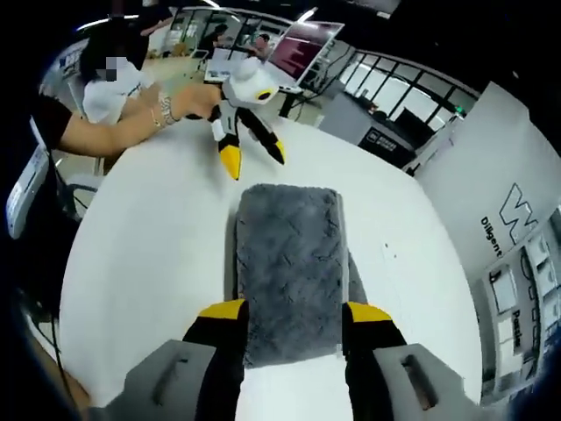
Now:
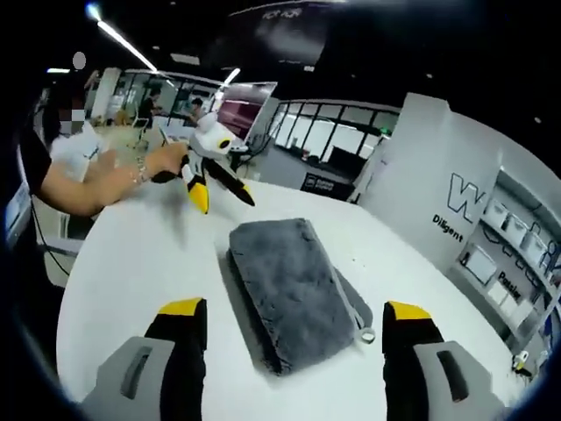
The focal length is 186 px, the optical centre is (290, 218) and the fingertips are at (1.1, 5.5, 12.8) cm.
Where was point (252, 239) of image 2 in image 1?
[263, 207]
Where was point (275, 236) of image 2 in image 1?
[293, 209]
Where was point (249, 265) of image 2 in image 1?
[249, 240]
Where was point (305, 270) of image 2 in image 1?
[311, 262]
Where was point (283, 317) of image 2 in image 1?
[264, 312]
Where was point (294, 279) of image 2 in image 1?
[294, 270]
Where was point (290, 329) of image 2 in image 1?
[267, 326]
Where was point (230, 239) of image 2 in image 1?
[241, 200]
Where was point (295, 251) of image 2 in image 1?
[309, 234]
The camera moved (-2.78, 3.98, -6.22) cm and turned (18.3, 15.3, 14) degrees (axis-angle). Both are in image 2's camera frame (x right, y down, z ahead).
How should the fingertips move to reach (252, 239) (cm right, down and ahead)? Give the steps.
In image 1: (263, 207)
Lens distortion: small
With the camera's turn undone = (263, 207) rotated by (-18.3, -15.3, -14) degrees = (212, 283)
Disparity in y = 283 - 239 = 44 px
Pixels from centre = 283 - 218 = 65 px
Depth = (focal length * move down - pixels from centre * move ahead) / disparity = (186 * 3.98 - 65 * (-6.22)) / 44 = (740.28 - (-404.3)) / 44 = 1144.58 / 44 = 26.0 cm
Right of the camera ≈ -5.5 cm
Down from the camera ≈ 2.9 cm
Offset = (right, down, depth) - fingertips = (-5.5, 2.9, 26.0) - (1.1, 5.5, 12.8) = (-6.6, -2.6, 13.2) cm
Between the fingers? no
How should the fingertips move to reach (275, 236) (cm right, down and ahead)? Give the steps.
In image 1: (293, 209)
Lens distortion: small
With the camera's turn undone = (293, 209) rotated by (-18.3, -15.3, -14) degrees = (247, 276)
Disparity in y = 276 - 236 = 40 px
Pixels from centre = 276 - 218 = 58 px
Depth = (focal length * move down - pixels from centre * move ahead) / disparity = (186 * 3.98 - 58 * (-6.22)) / 40 = (740.28 - (-360.76)) / 40 = 1101.04 / 40 = 27.5 cm
Right of the camera = (x - centre x) * depth / focal length = (275 - 290) * 27.5 / 186 = -2.2 cm
Down from the camera = (y - centre y) * depth / focal length = (236 - 218) * 27.5 / 186 = 2.7 cm
Offset = (right, down, depth) - fingertips = (-2.2, 2.7, 27.5) - (1.1, 5.5, 12.8) = (-3.3, -2.8, 14.7) cm
Between the fingers? no
